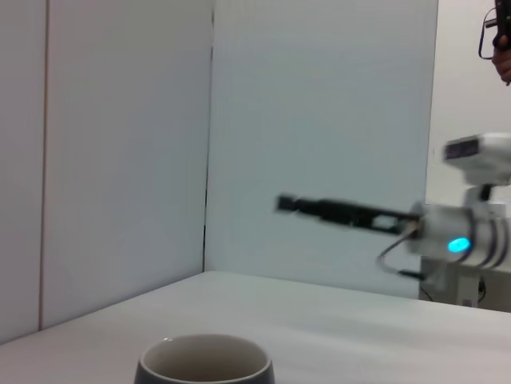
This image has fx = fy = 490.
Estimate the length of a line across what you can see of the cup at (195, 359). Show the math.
Real size: about 7.6 cm
Edges: (140, 359), (269, 359)
Apparent size = 269 - 140 = 129 px
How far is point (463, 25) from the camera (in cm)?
197.5
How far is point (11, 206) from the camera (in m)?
0.525
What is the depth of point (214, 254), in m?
0.960
